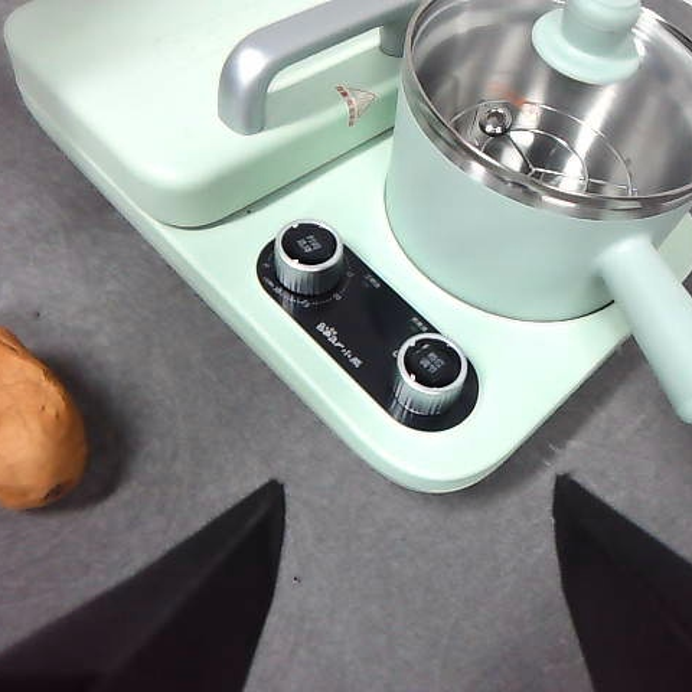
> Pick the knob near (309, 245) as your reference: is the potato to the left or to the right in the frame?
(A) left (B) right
A
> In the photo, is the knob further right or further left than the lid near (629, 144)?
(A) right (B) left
B
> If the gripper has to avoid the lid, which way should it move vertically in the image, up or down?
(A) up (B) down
B
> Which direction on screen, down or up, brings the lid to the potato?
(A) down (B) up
A
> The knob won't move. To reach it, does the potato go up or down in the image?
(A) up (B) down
A
